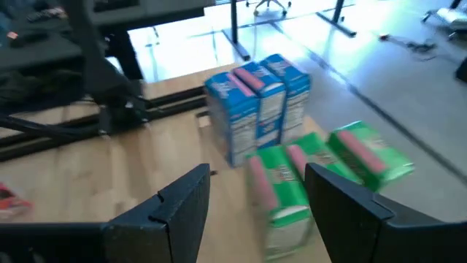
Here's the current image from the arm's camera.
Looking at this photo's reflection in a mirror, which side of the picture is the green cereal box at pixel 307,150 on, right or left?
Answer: left
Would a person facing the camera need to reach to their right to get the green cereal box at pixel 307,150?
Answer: no
